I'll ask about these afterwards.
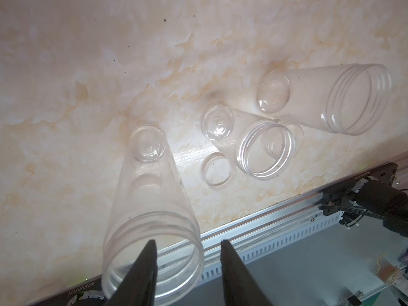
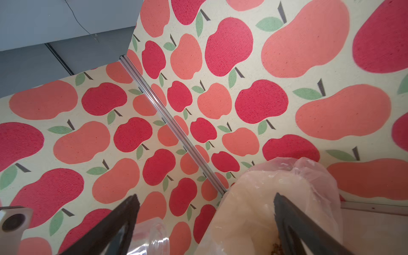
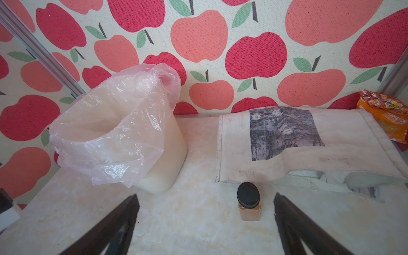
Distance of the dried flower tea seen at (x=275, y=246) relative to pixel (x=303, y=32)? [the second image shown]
Straight line: 55.7 cm.
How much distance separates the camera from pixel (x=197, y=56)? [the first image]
It's about 22.0 cm away.
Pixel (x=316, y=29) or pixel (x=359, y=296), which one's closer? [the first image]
The nearer one is pixel (x=316, y=29).
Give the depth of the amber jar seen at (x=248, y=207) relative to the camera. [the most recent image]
Looks like 27.0 cm.
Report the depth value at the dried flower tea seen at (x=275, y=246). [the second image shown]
That's 42.6 cm.
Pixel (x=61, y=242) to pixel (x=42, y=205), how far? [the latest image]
About 20.2 cm apart.
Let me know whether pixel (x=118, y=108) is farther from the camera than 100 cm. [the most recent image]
No.
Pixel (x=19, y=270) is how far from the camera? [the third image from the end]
Close to 23.6 cm.
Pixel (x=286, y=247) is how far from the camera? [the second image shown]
8.2 cm.
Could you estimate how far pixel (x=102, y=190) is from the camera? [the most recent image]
Maybe 49.1 cm.
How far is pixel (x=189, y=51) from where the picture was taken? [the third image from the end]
About 21.4 cm from the camera.
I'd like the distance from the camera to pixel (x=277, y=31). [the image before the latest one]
It's 37.9 cm away.
